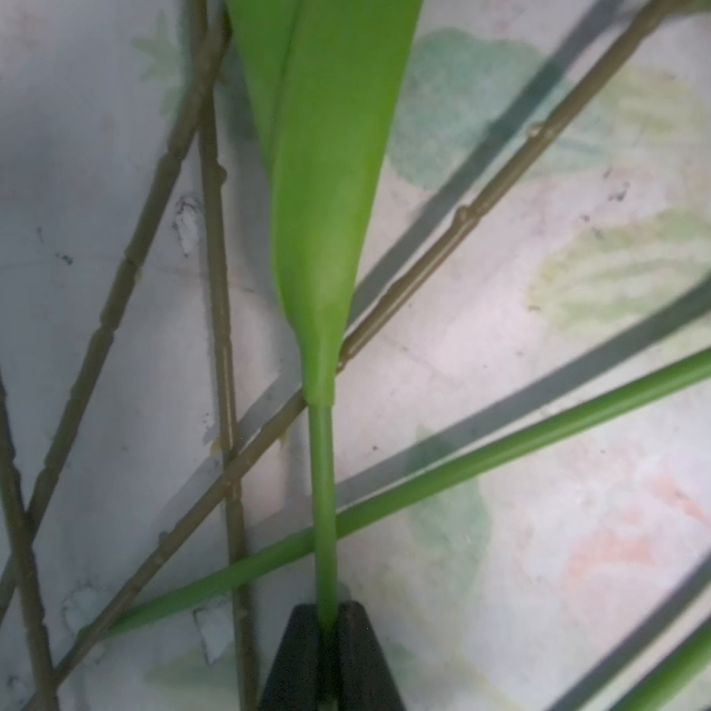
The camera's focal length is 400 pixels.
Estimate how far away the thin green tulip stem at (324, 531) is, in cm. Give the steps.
Physical span: about 4.6 cm
Opposite edges: (319, 406), (329, 636)
Span in pixels = sqrt((329 - 319)^2 + (636 - 406)^2) = 230 px
Distance from the camera = focal length * physical span / span in pixels = 400 * 4.6 / 230 = 8.0 cm
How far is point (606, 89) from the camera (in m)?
0.079
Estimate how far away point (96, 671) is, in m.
0.102
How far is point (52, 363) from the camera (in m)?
0.097
